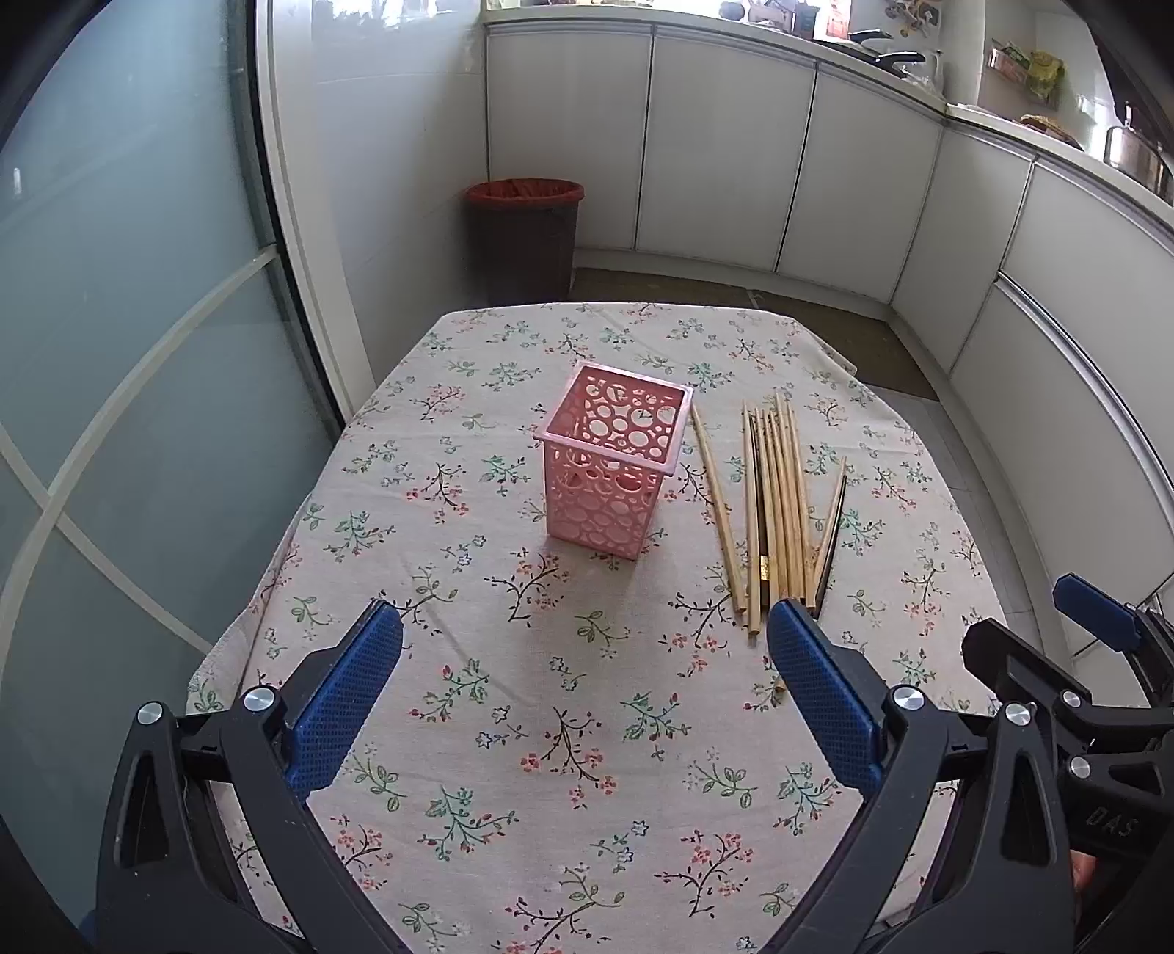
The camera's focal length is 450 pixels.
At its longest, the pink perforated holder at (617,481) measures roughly 12 centimetres.
